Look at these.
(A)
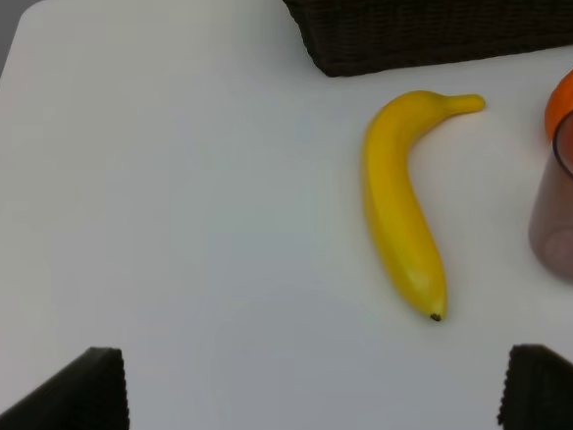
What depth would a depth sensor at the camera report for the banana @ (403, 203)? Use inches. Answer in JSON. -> {"result_in": 15.7}
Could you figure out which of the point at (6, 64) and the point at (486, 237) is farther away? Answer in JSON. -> {"result": "point at (6, 64)"}
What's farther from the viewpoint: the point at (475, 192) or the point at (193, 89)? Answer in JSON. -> {"result": "point at (193, 89)"}
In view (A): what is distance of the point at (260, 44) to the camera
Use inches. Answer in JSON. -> {"result_in": 22.0}
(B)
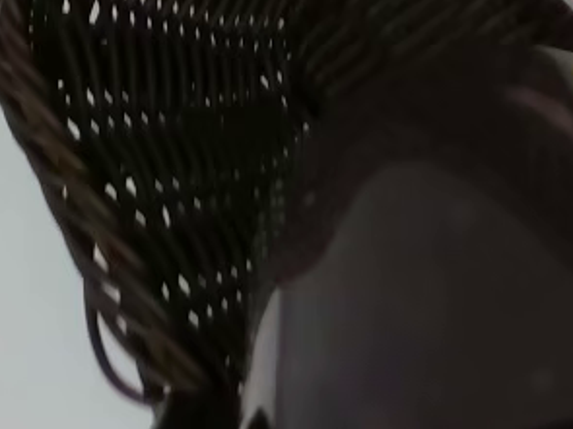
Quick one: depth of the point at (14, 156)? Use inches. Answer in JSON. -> {"result_in": 14.8}
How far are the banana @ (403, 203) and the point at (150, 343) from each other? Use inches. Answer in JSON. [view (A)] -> {"result_in": 7.6}
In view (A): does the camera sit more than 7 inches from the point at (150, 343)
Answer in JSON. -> {"result": true}
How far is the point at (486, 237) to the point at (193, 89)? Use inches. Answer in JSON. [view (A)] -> {"result_in": 11.2}
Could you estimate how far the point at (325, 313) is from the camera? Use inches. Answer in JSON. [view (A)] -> {"result_in": 15.4}
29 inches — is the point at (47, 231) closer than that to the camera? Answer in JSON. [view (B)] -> {"result": true}
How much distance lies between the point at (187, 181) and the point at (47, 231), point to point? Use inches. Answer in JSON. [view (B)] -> {"result_in": 4.4}
